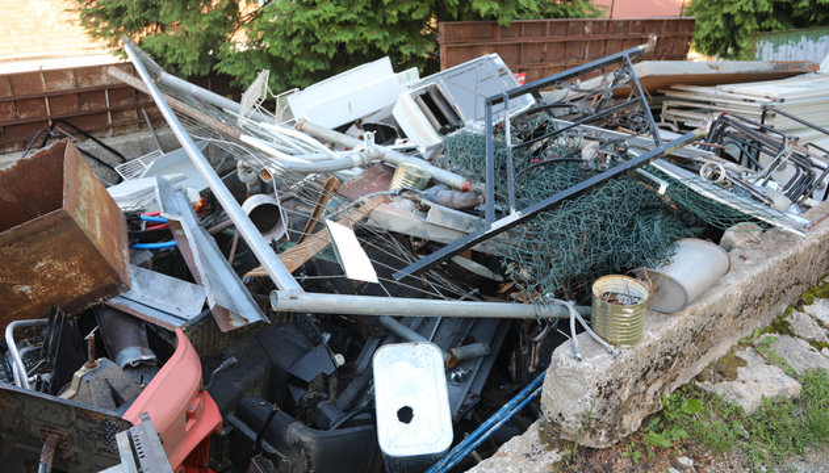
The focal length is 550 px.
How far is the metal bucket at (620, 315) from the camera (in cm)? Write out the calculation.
Edges: (620, 274), (620, 348)
Physical size ≈ 35.1 cm
Size in the image = 348 − 274 = 74 px
Depth = focal length × physical size ÷ size in the image = 550 × 35.1 ÷ 74 = 260.9 cm
